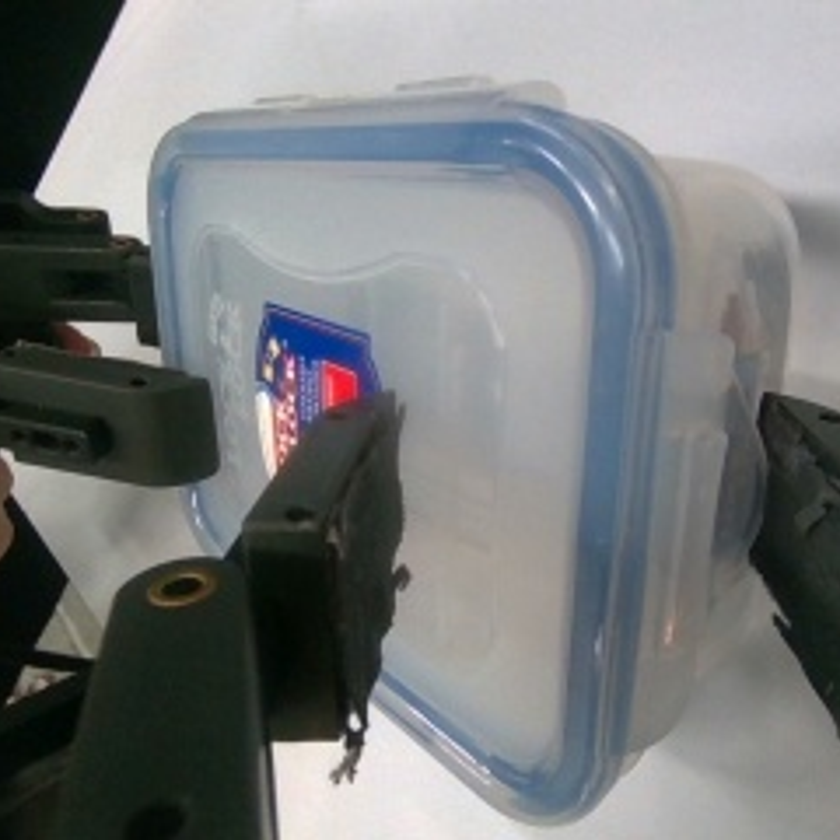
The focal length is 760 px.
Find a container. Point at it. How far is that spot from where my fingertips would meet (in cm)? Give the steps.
Where the fingertips would meet: pixel (559, 463), depth ≈ 11.2 cm
Container: pixel (432, 243), depth ≈ 8.7 cm
Ahead = object depth − fingertip depth = 8.7 − 11.2 = -2.5 cm
Right of the fingertips ≈ -1.6 cm
Down from the fingertips ≈ -2.7 cm
Distance = √(ahead² + right² + down²) = √((-2.5)² + (-1.6)² + (-2.7)²) = 4.0 cm
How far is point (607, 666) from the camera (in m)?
0.079
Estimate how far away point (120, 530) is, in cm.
28.4
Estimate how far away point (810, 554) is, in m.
0.085
